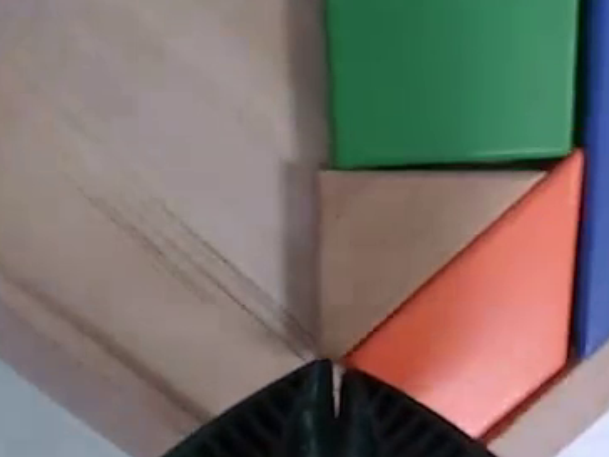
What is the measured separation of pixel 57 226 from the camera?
122 mm

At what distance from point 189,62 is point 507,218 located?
0.171 feet

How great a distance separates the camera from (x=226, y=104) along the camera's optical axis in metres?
0.115

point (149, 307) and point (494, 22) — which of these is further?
point (149, 307)

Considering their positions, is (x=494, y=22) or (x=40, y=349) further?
(x=40, y=349)

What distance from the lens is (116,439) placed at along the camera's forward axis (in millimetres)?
129

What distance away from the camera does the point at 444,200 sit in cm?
11.2

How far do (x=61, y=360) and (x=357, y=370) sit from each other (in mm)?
49

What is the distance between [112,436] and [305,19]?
7.4cm

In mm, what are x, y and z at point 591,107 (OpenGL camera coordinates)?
(40, 17, -105)

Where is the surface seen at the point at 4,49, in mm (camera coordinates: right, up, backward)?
(-43, 26, -116)

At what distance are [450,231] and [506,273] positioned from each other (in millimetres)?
11

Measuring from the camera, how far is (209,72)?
114mm

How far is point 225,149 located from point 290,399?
3.9 cm

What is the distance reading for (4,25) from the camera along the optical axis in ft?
0.378

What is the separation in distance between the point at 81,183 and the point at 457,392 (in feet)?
0.222

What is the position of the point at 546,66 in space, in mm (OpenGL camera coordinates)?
(33, 22, -103)

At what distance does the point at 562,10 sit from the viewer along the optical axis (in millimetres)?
101

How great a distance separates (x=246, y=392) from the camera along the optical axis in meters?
0.127

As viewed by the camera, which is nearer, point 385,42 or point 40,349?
point 385,42

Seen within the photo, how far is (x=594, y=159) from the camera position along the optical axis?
0.106 metres
